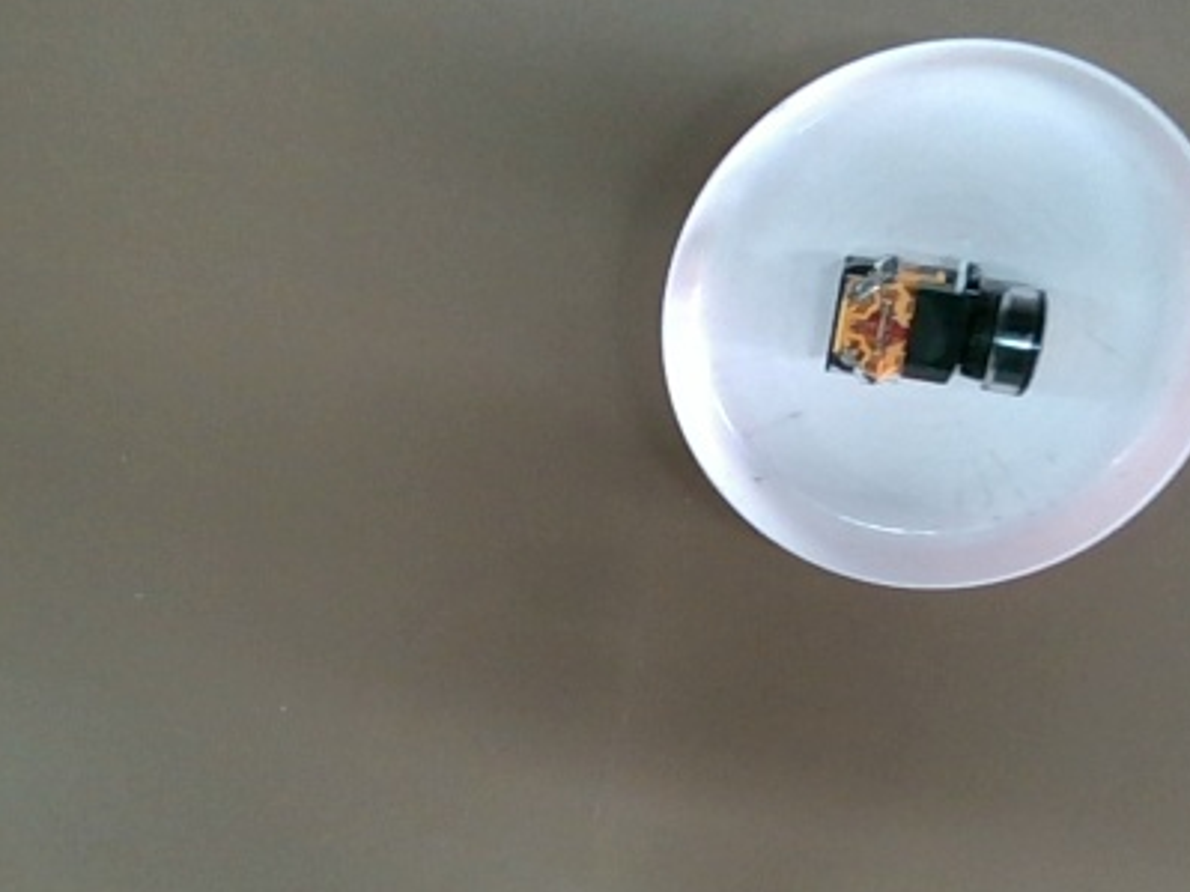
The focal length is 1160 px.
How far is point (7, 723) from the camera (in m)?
0.54
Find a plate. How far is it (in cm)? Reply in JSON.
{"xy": [1006, 159], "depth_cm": 35.9}
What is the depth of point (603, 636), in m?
0.47
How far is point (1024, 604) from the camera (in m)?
0.44
